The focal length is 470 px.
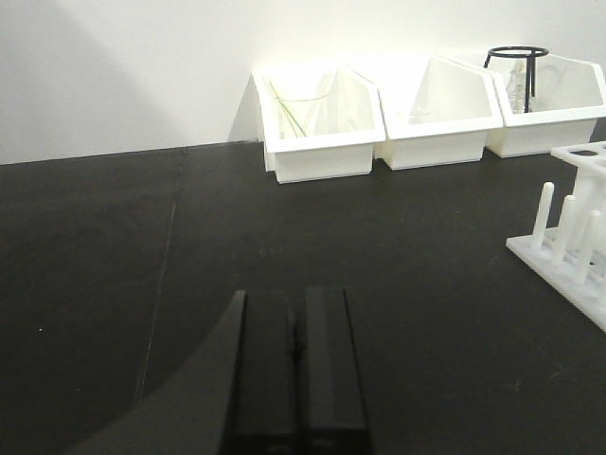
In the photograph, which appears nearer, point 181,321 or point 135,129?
point 181,321

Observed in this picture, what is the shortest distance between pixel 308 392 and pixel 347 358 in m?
0.011

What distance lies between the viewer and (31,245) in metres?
0.516

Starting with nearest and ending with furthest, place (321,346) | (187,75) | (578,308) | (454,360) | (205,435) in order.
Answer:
(205,435), (321,346), (454,360), (578,308), (187,75)

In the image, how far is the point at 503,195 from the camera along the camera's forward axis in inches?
21.87

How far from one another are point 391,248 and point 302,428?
40.5cm

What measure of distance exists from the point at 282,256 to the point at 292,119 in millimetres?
256

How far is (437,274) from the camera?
16.66 inches

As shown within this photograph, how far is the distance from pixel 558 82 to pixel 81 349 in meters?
0.726

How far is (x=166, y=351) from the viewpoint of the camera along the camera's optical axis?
1.174ft

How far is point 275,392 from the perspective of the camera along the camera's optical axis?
0.263 ft

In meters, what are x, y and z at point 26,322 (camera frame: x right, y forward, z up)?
(-0.226, 0.398, -0.098)

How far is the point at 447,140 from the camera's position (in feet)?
2.056

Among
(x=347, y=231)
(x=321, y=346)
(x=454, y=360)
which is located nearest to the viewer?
(x=321, y=346)

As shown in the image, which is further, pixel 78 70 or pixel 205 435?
pixel 78 70

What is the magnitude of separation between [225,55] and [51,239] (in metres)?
0.392

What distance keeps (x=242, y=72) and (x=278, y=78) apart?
59 mm

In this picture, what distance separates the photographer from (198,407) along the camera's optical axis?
7.1 cm

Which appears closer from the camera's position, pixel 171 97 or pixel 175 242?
pixel 175 242

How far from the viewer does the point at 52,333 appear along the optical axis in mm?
384

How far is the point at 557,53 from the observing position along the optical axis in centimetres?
82.7

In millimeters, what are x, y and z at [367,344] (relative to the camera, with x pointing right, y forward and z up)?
(15, 91, -27)

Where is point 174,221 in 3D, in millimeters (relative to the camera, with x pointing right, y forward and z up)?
(-139, 548, -17)
